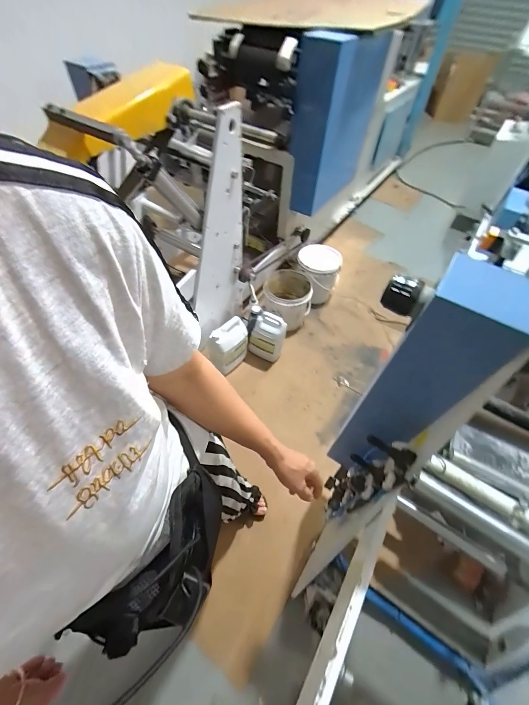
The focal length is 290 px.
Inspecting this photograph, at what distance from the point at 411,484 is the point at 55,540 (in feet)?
3.19

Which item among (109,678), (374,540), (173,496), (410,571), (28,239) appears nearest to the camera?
(28,239)

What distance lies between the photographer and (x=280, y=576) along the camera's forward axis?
1.07 metres

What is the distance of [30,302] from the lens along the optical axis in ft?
0.47

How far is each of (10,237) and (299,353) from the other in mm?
1592

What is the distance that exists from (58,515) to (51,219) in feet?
0.53

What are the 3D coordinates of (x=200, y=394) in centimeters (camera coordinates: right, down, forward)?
(-8.8, 5.8, 40.6)

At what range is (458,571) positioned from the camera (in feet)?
3.49

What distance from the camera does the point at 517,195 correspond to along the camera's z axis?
1.76 metres

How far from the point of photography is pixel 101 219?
0.529ft

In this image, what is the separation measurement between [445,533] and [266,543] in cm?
63.5

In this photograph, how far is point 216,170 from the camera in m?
1.11

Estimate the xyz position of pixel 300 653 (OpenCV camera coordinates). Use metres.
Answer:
(0.112, 0.941, 0.916)

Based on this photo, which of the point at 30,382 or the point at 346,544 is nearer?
the point at 30,382

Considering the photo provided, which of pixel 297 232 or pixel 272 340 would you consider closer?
pixel 272 340

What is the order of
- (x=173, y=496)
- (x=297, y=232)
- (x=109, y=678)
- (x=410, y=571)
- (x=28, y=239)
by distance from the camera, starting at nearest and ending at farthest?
(x=28, y=239) → (x=173, y=496) → (x=109, y=678) → (x=410, y=571) → (x=297, y=232)

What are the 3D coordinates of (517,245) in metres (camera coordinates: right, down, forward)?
(1.070, -0.453, 1.241)

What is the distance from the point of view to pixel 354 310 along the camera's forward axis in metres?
1.94

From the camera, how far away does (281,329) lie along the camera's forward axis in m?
1.46

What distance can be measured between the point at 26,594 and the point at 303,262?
5.708ft

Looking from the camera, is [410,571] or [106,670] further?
[410,571]

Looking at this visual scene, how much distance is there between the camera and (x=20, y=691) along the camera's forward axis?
39.8 cm

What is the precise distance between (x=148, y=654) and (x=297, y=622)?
18.81 inches
